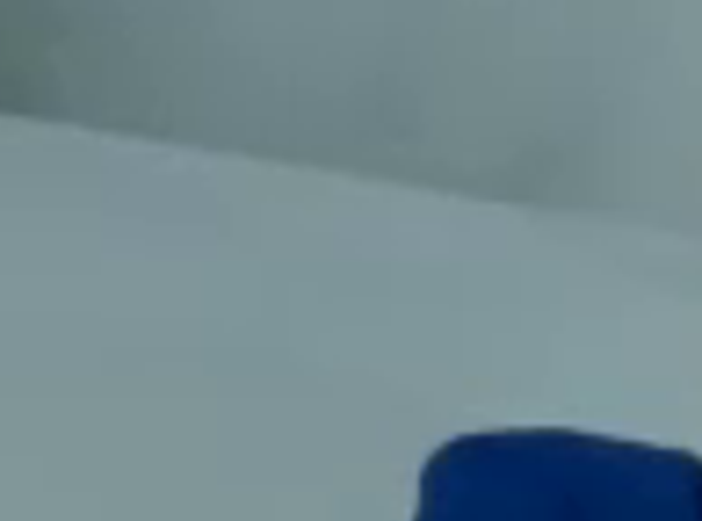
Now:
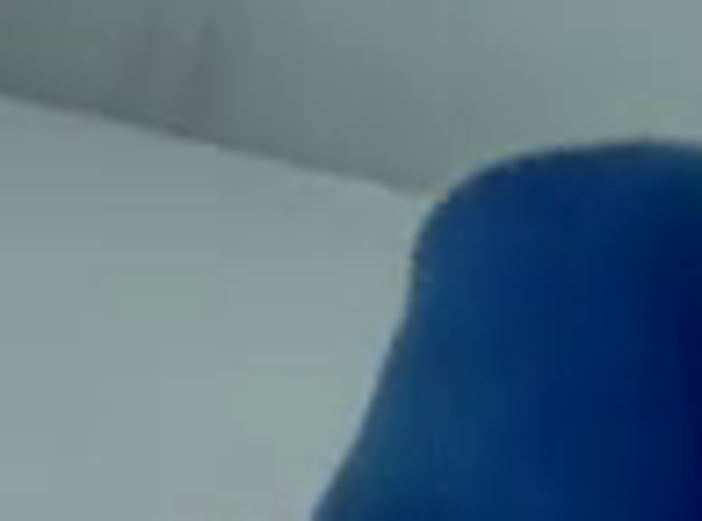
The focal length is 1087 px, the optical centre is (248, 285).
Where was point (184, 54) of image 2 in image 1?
out of view
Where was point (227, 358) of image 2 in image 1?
out of view
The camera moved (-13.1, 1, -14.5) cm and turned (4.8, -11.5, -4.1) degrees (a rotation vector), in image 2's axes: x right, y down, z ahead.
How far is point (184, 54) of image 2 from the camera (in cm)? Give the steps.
Match in image 1: out of view, so can't triangulate
Depth ≈ 71.1 cm
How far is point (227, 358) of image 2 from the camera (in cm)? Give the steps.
Match in image 1: out of view, so can't triangulate
Depth ≈ 37.7 cm
